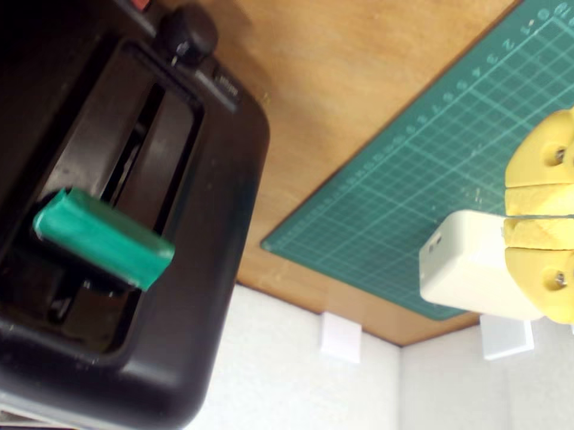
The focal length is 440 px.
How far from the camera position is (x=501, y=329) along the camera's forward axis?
0.622 m

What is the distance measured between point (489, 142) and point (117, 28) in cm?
31.0

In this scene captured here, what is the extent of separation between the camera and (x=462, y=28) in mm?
326

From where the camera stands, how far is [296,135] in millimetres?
432

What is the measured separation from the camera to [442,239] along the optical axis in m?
0.491

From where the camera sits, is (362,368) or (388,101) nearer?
(388,101)

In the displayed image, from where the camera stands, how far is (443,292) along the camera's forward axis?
504 millimetres

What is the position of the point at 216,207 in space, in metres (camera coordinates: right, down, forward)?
(-0.046, -0.005, 0.290)

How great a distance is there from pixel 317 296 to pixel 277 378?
0.446ft

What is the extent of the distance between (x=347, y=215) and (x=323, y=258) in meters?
0.107

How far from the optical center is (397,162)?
0.437 meters

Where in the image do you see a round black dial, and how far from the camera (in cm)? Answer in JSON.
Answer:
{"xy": [186, 33], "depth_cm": 28.4}

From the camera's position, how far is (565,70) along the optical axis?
0.336 m

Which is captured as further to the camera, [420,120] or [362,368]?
[362,368]

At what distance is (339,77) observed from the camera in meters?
0.373

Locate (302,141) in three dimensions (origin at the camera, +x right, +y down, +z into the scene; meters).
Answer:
(0.015, -0.071, 0.439)

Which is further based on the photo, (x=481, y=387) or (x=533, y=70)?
(x=481, y=387)

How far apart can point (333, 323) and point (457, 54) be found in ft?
1.631
